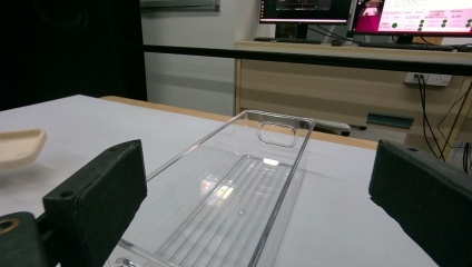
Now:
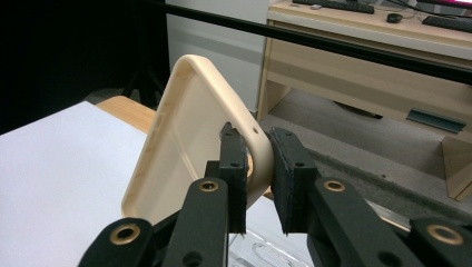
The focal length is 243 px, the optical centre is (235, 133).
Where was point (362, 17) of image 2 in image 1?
[312, 45]
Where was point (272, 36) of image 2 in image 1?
[240, 57]
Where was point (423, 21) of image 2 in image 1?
[360, 45]
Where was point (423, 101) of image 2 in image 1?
[376, 104]
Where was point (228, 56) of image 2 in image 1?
[203, 90]
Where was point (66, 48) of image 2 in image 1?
[46, 85]
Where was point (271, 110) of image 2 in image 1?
hidden
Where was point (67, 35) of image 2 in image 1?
[48, 73]
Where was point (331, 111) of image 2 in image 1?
hidden
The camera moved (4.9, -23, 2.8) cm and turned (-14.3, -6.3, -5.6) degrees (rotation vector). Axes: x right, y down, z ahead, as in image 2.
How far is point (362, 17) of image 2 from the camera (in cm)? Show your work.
In image 1: (312, 45)
Lens distortion: small
Without the rotation = (312, 45) rotated by (14.3, 6.3, 5.6) degrees = (369, -27)
Shift in y = -27 − 17 = -44 px
Pixels from centre = -27 − 133 = -160 px
Depth = (focal length × move down − pixels from centre × move ahead) / shift = (243 × (-23) − (-160) × 2.8) / (-44) = (-5589 − (-448)) / (-44) = -5141 / (-44) = 116.8 cm
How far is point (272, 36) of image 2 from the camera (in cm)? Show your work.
In image 1: (240, 57)
Lens distortion: small
Without the rotation = (240, 57) rotated by (14.3, 6.3, 5.6) degrees = (281, -16)
Shift in y = -16 − 36 = -52 px
Pixels from centre = -16 − 133 = -149 px
Depth = (focal length × move down − pixels from centre × move ahead) / shift = (243 × (-23) − (-149) × 2.8) / (-52) = (-5589 − (-417.2)) / (-52) = -5171.8 / (-52) = 99.5 cm
